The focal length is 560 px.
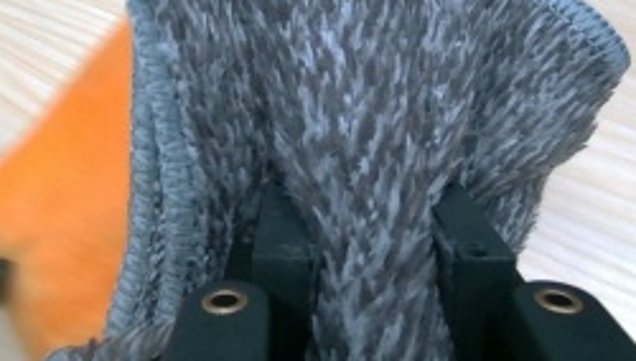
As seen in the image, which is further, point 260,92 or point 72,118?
point 72,118

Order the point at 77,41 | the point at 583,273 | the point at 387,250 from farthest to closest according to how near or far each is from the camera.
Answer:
the point at 77,41, the point at 583,273, the point at 387,250

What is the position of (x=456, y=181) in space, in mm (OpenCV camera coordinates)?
(23, 0, 94)

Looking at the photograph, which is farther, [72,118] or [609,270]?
[609,270]

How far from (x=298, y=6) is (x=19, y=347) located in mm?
171

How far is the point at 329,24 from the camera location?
0.09m

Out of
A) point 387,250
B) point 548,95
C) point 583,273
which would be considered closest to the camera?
point 387,250

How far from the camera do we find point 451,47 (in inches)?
3.62

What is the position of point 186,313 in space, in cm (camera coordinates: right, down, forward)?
(-1.6, 1.7, 6.8)

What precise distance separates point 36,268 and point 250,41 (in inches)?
2.67

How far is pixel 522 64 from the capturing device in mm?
105

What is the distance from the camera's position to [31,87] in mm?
259

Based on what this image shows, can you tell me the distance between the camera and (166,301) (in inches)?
3.74

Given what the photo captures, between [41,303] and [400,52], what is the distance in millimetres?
88

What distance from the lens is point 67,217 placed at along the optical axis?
120mm

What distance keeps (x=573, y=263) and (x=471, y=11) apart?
0.15 meters

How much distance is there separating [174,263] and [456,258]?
4.8 cm

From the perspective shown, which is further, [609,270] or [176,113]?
[609,270]

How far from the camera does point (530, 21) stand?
0.11 meters

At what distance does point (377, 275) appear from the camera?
7.7 centimetres

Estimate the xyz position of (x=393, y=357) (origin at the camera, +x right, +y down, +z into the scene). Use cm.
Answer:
(1.0, 2.3, 7.3)

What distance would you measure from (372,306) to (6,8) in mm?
294

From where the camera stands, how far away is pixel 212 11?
0.309 feet
